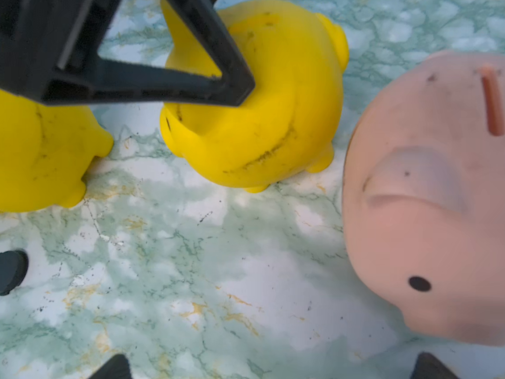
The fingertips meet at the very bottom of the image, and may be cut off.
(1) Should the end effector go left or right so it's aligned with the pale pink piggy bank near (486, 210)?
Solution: right
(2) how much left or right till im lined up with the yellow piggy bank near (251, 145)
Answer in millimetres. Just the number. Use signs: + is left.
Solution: 8
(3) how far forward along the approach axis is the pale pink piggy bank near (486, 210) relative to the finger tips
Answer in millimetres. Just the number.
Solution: 23
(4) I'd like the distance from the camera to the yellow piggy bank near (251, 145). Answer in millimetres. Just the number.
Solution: 162
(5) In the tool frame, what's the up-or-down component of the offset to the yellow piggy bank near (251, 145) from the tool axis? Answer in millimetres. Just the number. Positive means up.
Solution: 40
